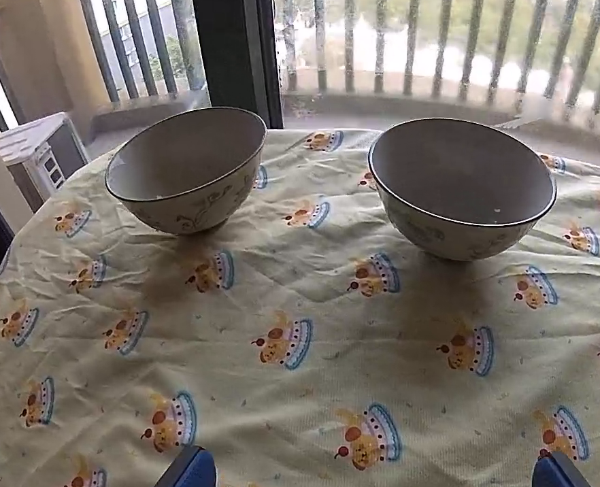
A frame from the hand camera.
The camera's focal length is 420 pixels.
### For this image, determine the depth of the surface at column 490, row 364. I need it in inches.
9.1 inches

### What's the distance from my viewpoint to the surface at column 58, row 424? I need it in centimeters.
23.1 centimeters

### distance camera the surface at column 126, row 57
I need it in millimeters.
2078 millimeters

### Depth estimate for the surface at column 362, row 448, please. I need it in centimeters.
20.0 centimeters

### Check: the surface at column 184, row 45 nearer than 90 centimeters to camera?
no

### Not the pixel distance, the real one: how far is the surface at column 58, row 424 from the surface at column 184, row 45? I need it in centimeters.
217.3 centimeters

